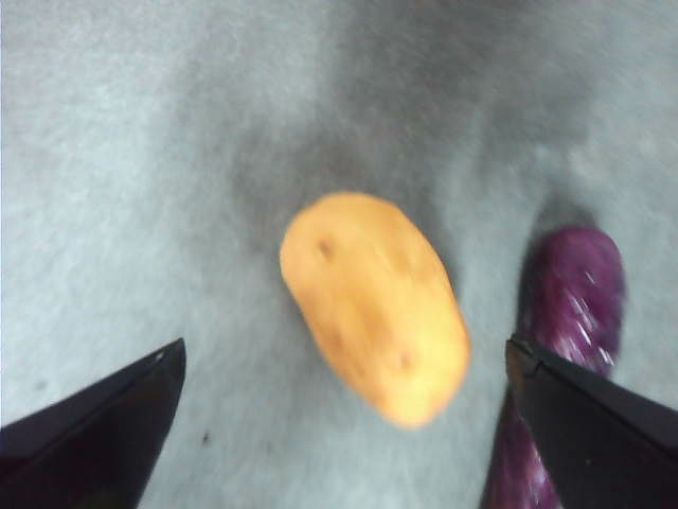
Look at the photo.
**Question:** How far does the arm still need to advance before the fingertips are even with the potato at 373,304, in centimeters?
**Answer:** roughly 4 centimeters

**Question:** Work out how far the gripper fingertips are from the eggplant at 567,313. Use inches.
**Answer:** roughly 5 inches

